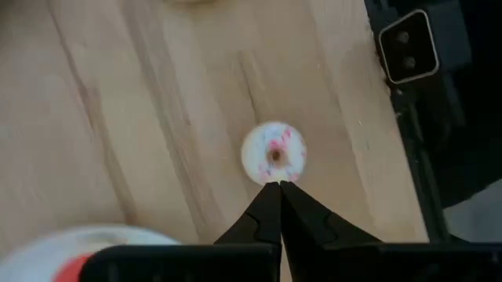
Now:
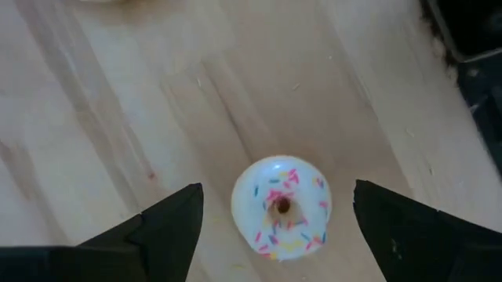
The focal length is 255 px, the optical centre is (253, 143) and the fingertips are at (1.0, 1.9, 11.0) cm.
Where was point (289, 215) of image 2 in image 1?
[279, 160]
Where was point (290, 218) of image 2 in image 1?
[280, 162]
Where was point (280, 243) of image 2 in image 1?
[272, 175]
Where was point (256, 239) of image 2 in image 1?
[259, 169]
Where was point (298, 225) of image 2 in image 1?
[285, 166]
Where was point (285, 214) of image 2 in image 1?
[276, 159]
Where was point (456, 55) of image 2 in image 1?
[390, 79]
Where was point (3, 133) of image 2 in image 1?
[84, 76]
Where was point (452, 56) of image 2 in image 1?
[389, 80]
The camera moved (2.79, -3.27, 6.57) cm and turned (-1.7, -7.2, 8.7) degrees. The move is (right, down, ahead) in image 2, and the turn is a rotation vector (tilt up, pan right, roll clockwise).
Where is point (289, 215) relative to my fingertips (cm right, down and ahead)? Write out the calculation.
Match in image 1: (279, 160)
Lens distortion: small
With the camera's turn undone = (279, 160) rotated by (1.7, 7.2, -8.7) degrees = (314, 146)
Disparity in y = 146 - 215 = -69 px
Pixels from centre = 146 - 143 = 3 px
Depth = (focal length × move down - pixels from centre × move ahead) / disparity = (255 × (-3.27) - 3 × 6.57) / (-69) = (-833.85 - 19.71) / (-69) = -853.56 / (-69) = 12.4 cm
Right of the camera = (x - centre x) × depth / focal length = (289 - 253) × 12.4 / 255 = 1.8 cm
Down from the camera = (y - centre y) × depth / focal length = (215 - 143) × 12.4 / 255 = 3.5 cm
Offset = (right, down, depth) - fingertips = (1.8, 3.5, 12.4) - (1.0, 1.9, 11.0) = (0.8, 1.6, 1.4) cm
Would closing now pinch that exact spot? no
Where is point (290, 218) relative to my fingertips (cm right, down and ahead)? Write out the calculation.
Match in image 1: (280, 162)
Lens distortion: small
With the camera's turn undone = (280, 162) rotated by (1.7, 7.2, -8.7) degrees = (315, 148)
Disparity in y = 148 - 218 = -70 px
Pixels from centre = 148 - 143 = 5 px
Depth = (focal length × move down - pixels from centre × move ahead) / disparity = (255 × (-3.27) - 5 × 6.57) / (-70) = (-833.85 - 32.85) / (-70) = -866.7 / (-70) = 12.4 cm
Right of the camera = (x - centre x) × depth / focal length = (290 - 253) × 12.4 / 255 = 1.8 cm
Down from the camera = (y - centre y) × depth / focal length = (218 - 143) × 12.4 / 255 = 3.6 cm
Offset = (right, down, depth) - fingertips = (1.8, 3.6, 12.4) - (1.0, 1.9, 11.0) = (0.8, 1.7, 1.4) cm
Would closing now pinch that exact spot? no
